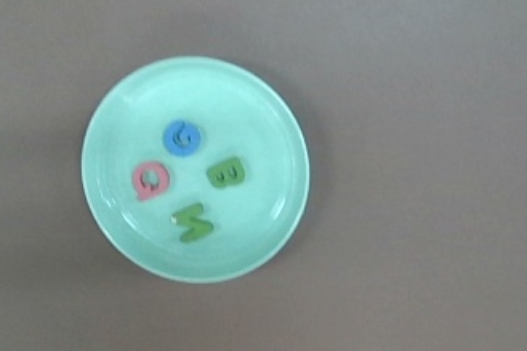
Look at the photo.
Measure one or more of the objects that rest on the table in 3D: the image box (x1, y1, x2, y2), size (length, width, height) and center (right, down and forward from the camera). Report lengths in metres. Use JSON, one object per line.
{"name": "mint green plate", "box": [82, 56, 309, 282], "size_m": [0.195, 0.193, 0.019], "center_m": [-0.059, -0.001, 0.562]}

